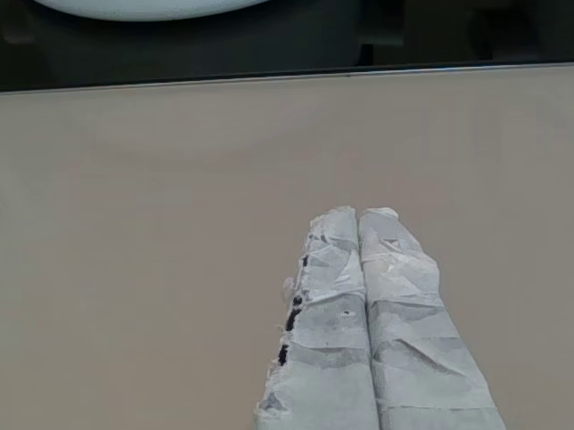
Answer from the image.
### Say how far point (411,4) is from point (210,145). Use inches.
8.3 in.

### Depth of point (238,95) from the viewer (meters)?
0.405 m.

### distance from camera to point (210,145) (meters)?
0.373 m.

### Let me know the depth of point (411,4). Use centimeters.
46.5 cm.

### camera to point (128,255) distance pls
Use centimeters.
31.7 cm.

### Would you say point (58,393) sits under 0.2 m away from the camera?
No.

